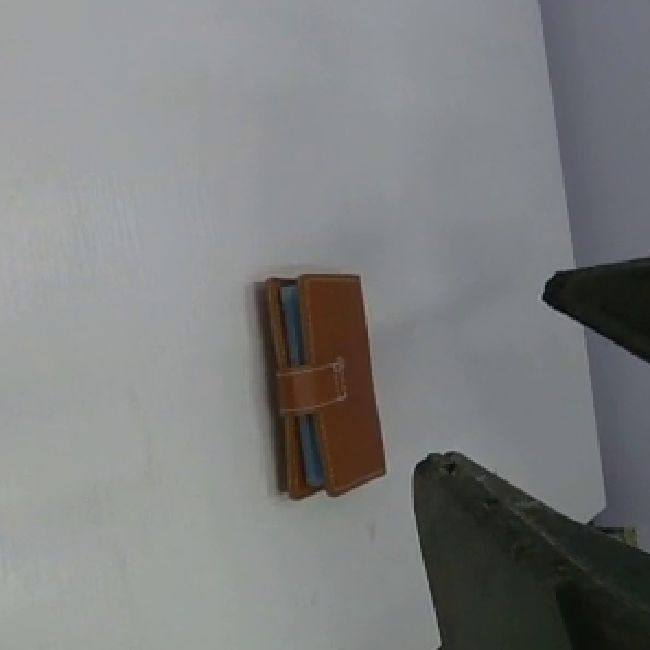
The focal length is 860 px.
Question: How far off is the wallet at column 325, row 386 from whoever took this picture?
Answer: 0.397 meters

Question: how big is the wallet at column 325, row 386 lengthwise
Answer: 0.103 meters

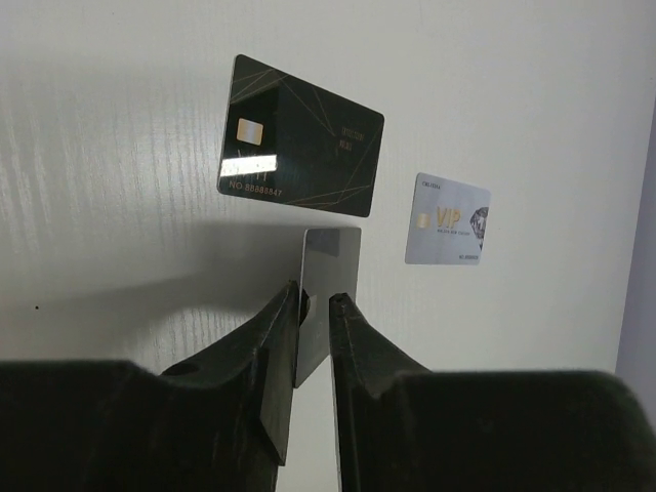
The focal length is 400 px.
Question: How far off is the black VIP card at column 301, row 146 from whoever took this picture?
Answer: 0.174 meters

